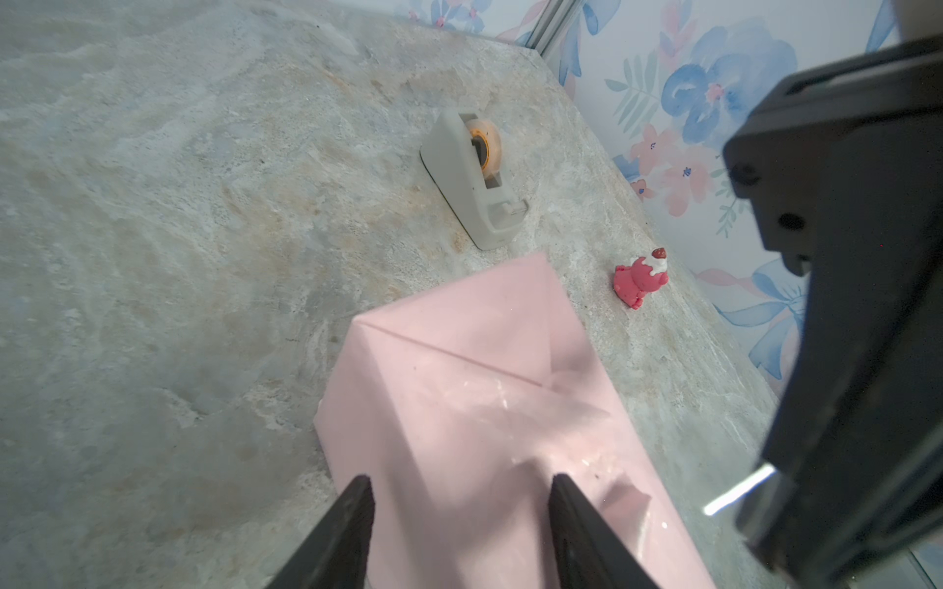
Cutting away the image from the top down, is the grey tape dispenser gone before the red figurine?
yes

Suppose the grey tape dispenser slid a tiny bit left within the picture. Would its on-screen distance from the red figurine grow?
yes

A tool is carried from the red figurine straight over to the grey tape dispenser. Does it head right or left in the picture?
left

